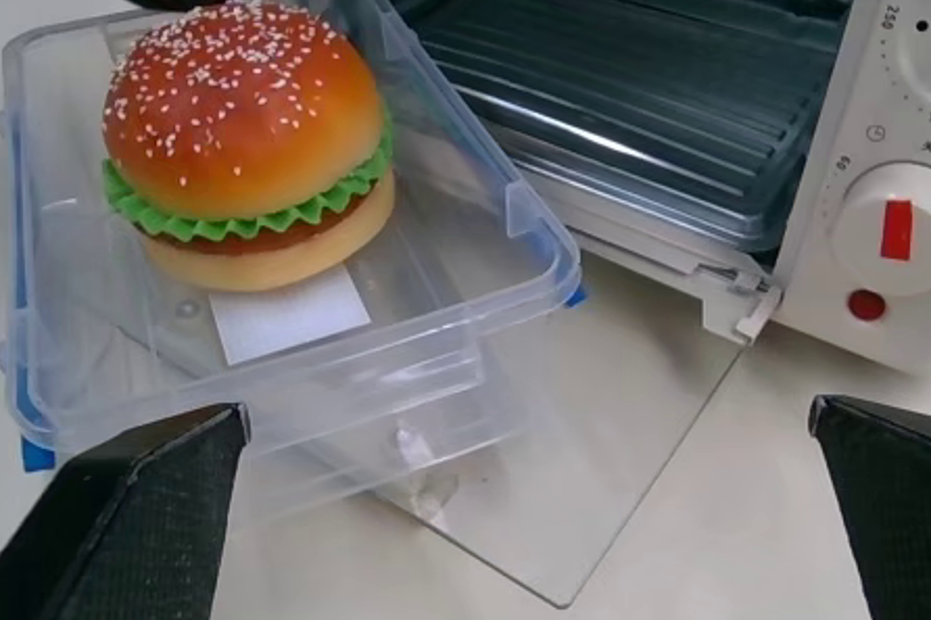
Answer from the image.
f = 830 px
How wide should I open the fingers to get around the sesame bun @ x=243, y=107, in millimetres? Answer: Approximately 81 millimetres.
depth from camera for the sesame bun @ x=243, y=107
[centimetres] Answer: I'd say 23.7 centimetres.
